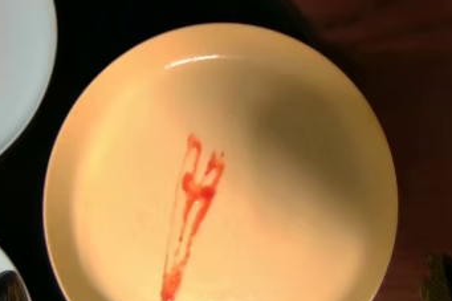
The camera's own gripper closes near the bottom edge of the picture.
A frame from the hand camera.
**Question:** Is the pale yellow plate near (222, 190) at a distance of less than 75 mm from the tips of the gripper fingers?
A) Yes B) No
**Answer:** B) No

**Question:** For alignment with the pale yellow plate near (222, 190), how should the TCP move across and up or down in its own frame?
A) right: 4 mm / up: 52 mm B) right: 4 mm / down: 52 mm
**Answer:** B) right: 4 mm / down: 52 mm

